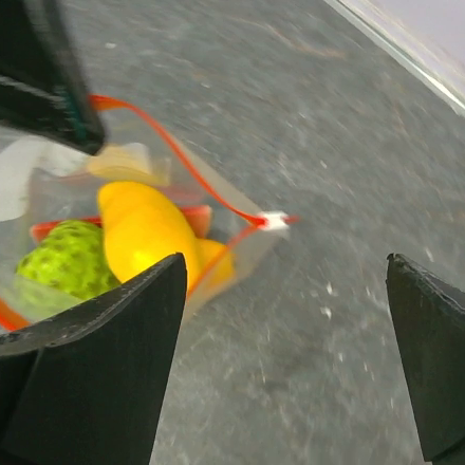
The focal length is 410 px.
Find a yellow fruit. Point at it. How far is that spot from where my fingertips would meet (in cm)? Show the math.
Where the fingertips would meet: pixel (285, 259), depth: about 14.9 cm
Yellow fruit: pixel (146, 227), depth: about 29.4 cm
Forward = object depth - fingertip depth = 29.4 - 14.9 = 14.5 cm
Right of the fingertips: about -10.1 cm
Down from the fingertips: about -0.6 cm
Total distance = sqrt(forward^2 + right^2 + down^2) = sqrt(14.5^2 + (-10.1)^2 + (-0.6)^2) = 17.7 cm
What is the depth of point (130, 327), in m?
0.10
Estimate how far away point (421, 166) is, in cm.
53.1
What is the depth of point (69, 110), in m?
0.20
